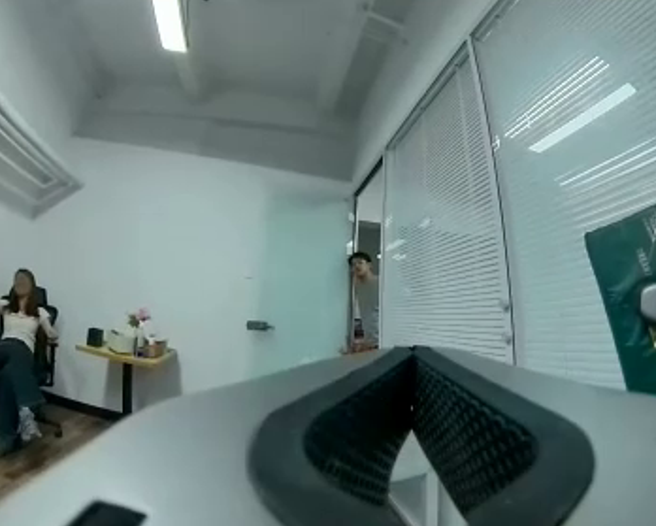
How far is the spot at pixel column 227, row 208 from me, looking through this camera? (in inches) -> 106.6in
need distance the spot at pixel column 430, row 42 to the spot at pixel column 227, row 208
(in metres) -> 2.223m
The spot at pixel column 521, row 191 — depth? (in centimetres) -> 71.7cm
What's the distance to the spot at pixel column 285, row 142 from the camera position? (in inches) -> 115.1in
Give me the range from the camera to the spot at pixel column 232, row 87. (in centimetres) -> 292.7cm
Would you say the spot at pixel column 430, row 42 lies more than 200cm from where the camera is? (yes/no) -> no
